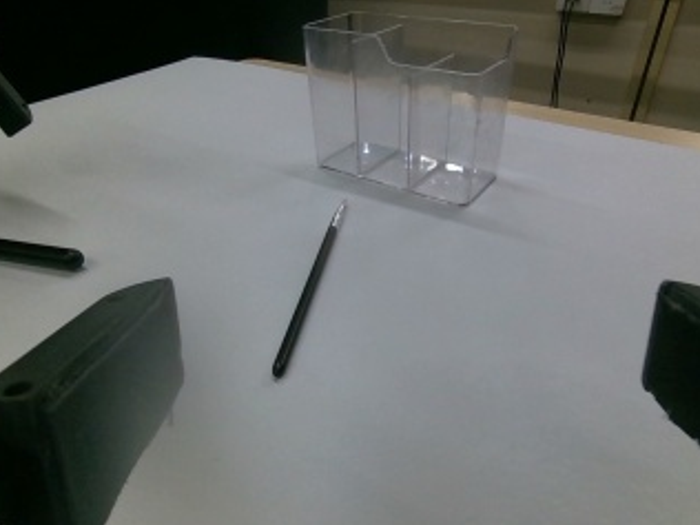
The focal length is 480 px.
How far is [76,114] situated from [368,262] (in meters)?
0.401

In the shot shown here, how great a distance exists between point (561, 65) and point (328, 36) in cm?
130.1

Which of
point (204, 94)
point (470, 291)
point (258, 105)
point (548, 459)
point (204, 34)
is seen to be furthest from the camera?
point (204, 34)

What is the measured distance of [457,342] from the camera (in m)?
0.218

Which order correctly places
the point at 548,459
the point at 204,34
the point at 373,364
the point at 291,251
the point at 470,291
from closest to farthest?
the point at 548,459, the point at 373,364, the point at 470,291, the point at 291,251, the point at 204,34

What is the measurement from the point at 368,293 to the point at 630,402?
126 millimetres

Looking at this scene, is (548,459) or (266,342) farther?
(266,342)

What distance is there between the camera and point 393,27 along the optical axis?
1.064 feet

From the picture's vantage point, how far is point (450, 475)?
167mm

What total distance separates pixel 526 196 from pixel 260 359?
210 mm

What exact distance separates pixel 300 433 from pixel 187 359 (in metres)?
0.067

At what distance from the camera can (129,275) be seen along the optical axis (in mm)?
271

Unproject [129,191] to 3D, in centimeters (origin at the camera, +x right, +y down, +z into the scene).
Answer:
(-16.0, -5.2, 35.5)

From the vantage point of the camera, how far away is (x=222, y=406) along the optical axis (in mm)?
197

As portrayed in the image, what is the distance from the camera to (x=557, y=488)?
6.32 inches

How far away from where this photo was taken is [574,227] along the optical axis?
0.287 metres

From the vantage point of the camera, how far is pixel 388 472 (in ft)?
0.556

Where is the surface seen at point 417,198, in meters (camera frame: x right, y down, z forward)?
(0.046, -0.043, 0.325)

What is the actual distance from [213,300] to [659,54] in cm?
143.2

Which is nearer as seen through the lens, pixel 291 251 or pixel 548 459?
pixel 548 459

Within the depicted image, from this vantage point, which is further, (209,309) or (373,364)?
(209,309)

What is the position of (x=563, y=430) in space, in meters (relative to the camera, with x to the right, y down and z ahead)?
(0.081, 0.064, 0.178)

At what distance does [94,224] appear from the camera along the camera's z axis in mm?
319
